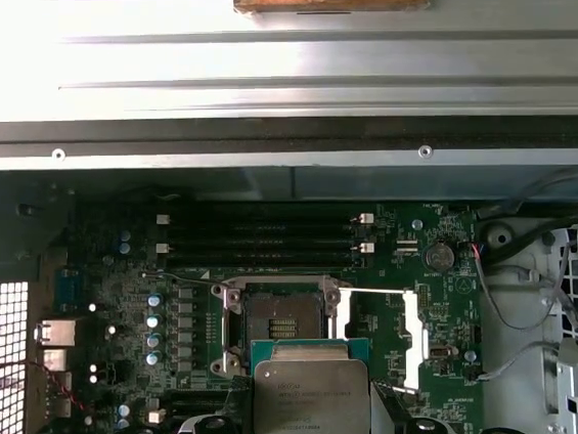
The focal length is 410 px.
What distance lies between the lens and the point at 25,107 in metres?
0.325

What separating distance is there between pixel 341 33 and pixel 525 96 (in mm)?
153

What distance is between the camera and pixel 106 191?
0.264 meters

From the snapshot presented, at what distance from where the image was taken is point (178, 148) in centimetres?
15.2

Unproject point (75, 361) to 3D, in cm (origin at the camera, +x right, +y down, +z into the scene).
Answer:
(-14.8, 10.0, 27.3)

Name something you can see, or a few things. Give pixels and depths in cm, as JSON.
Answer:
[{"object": "cpu cover", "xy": [390, 336], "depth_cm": 28.8}, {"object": "motherboard", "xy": [125, 291], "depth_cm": 29.4}]

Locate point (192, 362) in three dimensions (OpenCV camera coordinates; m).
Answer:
(-0.069, 0.105, 0.285)

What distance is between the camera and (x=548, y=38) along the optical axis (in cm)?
32.3

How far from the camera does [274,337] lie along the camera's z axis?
0.941 feet

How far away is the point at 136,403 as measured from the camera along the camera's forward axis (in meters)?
0.283

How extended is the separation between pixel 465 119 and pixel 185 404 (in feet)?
0.833

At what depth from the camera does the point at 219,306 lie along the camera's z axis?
29.1 centimetres

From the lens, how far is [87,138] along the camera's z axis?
15.3 centimetres

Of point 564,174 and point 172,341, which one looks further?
point 172,341

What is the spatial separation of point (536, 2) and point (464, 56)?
73 millimetres

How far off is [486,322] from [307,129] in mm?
236

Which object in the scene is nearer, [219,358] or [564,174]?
[564,174]

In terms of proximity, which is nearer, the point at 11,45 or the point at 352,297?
the point at 352,297
